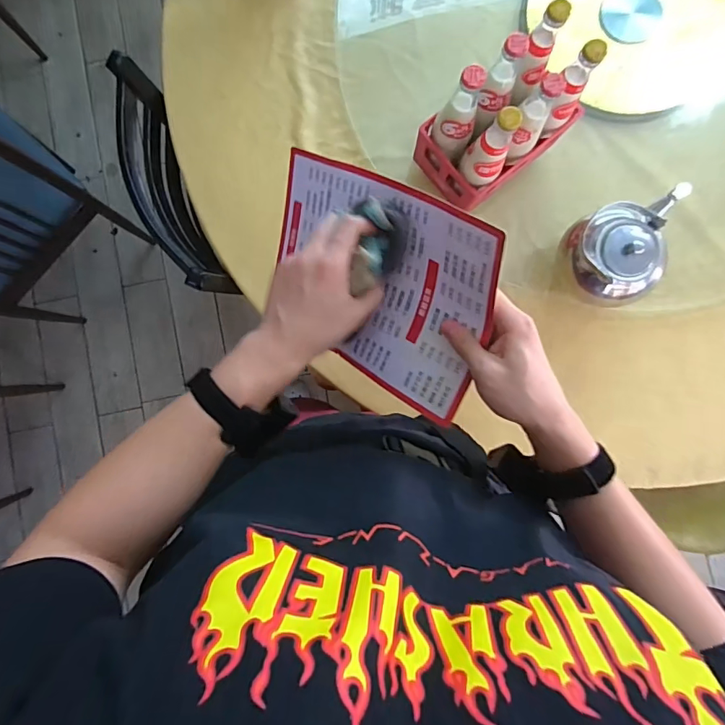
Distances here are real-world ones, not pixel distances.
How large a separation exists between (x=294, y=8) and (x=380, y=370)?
2.264 feet

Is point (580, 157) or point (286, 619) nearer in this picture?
point (286, 619)

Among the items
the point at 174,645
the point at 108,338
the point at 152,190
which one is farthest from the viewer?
the point at 108,338

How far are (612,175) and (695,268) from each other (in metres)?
0.202

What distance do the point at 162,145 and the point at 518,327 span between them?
2.459 ft

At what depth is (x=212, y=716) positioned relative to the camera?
0.186m

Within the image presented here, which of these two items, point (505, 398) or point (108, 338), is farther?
point (108, 338)

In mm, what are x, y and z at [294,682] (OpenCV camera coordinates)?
(-29, 131, 201)

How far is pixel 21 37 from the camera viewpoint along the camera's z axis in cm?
138.5

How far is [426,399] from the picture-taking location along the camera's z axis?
0.457 metres

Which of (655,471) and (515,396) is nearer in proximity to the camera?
(515,396)

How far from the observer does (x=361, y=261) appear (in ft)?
1.339

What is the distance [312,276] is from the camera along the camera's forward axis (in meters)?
0.398

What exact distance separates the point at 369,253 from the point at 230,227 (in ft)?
1.457

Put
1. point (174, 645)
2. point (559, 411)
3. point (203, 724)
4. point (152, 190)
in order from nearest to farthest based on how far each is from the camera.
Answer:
point (203, 724), point (174, 645), point (559, 411), point (152, 190)

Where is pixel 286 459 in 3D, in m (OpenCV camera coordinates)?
(-0.069, 0.085, 0.420)

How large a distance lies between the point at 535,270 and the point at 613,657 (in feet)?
2.143

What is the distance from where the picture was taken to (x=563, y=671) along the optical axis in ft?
0.757

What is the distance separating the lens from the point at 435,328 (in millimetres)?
447

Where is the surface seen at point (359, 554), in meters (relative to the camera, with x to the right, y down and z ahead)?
(-0.003, 0.115, 0.291)

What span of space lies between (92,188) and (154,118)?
0.946 metres

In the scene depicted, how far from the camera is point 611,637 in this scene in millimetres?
253

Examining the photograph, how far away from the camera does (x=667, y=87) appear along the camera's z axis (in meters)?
0.768
